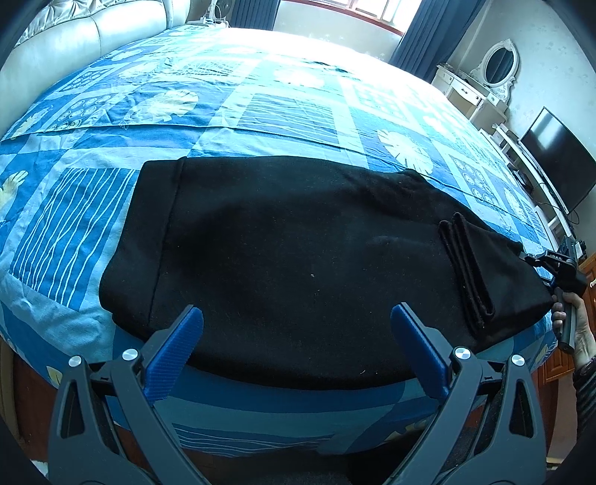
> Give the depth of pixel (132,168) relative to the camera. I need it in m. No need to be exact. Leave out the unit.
0.19
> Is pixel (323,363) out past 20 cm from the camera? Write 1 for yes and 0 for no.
0
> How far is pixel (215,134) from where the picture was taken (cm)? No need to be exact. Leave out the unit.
25
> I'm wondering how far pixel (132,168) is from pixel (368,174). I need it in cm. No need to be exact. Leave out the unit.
25
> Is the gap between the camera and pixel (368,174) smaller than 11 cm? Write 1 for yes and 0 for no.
0
